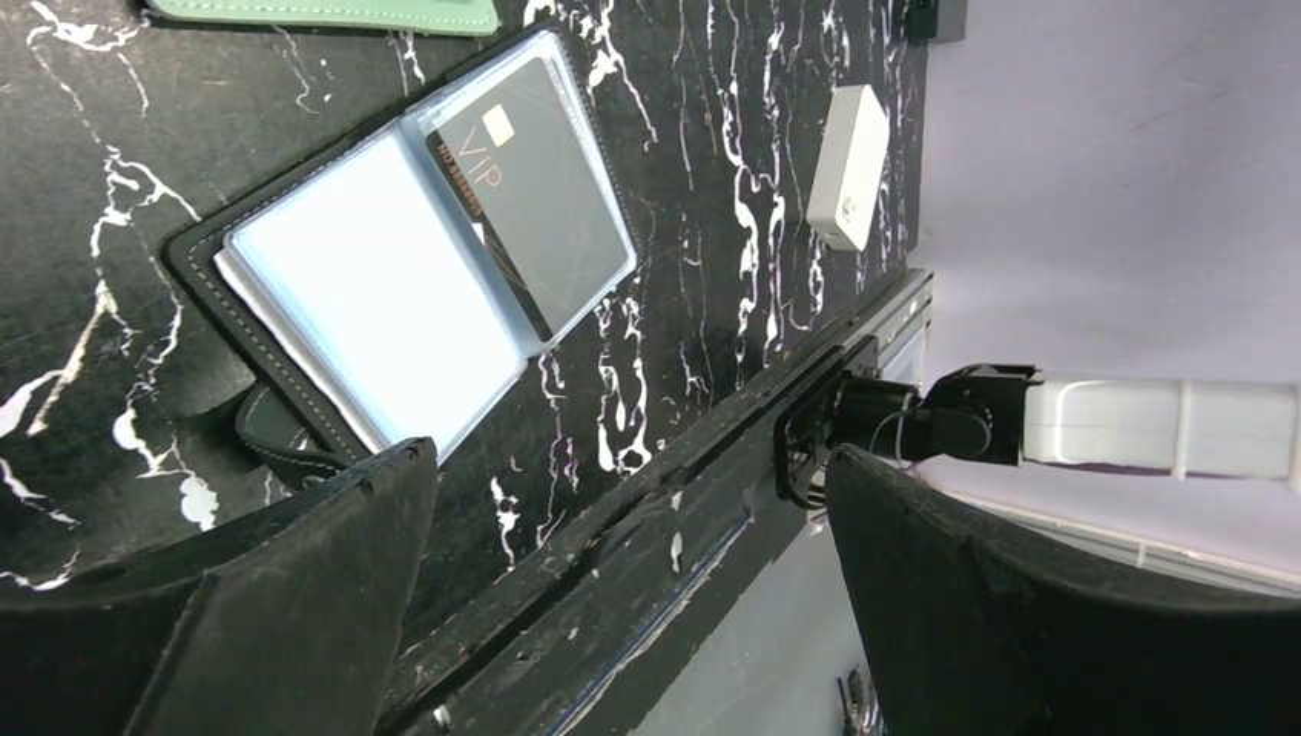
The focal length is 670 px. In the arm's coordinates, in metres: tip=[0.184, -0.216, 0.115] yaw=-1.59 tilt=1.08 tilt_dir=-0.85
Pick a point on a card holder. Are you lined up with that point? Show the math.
Card holder: at (350, 338)
Going straight down, the gripper lands at: (384, 389)
Offset right in the picture ≈ -0.009 m
Offset up in the picture ≈ 0.018 m
Picture right, in the arm's axes = (cos(yaw), sin(yaw)) = (cos(-1.59), sin(-1.59)) = (-0.019, -1.000)
Picture up, in the arm's axes = (-sin(yaw), cos(yaw)) = (1.000, -0.019)
Move = offset right × picture right + offset up × picture up = -0.009 × (-0.019, -1.000) + 0.018 × (1.000, -0.019) = (0.018, 0.009) m
Target = tip + move = (0.184, -0.216) + (0.018, 0.009) = (0.202, -0.207) m
Length of the move = √(0.018² + 0.009²) = 0.02012 m
Lined up (within 0.02 m)? 0.02012 ≥ 0.02, so no
